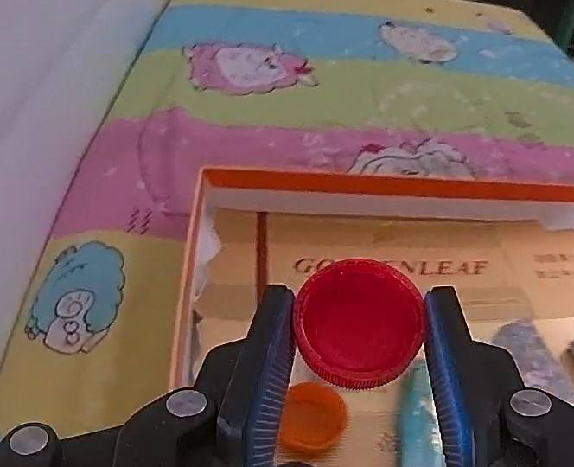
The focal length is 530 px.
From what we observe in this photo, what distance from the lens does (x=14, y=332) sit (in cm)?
24.8

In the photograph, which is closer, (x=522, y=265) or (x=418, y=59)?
(x=522, y=265)

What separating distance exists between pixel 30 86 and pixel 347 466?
24.9 centimetres

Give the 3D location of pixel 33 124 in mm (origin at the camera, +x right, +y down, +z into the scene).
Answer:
(-146, -56, 274)

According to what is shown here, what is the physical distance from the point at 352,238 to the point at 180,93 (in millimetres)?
205

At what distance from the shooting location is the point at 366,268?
0.120 meters

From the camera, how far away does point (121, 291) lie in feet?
0.891

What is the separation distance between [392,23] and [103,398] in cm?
52.1

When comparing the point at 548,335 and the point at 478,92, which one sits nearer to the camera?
the point at 548,335

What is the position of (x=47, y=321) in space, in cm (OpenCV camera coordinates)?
(-12.3, 4.7, 25.1)

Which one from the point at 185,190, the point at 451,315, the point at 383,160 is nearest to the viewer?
the point at 451,315

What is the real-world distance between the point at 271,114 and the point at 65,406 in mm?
274

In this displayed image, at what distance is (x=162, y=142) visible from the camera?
371 mm

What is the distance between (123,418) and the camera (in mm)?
221

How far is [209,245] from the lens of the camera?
0.983 ft

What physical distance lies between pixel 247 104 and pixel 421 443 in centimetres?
30.1

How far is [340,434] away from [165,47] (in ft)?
1.325

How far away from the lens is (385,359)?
0.114 meters

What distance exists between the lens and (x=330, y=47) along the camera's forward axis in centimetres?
51.6

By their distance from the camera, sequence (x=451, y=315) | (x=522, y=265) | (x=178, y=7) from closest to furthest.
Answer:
(x=451, y=315) → (x=522, y=265) → (x=178, y=7)

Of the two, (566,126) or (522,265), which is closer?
(522,265)

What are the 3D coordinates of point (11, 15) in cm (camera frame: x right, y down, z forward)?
(-14.2, -10.2, 22.6)

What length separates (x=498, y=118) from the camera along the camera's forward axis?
1.450 ft
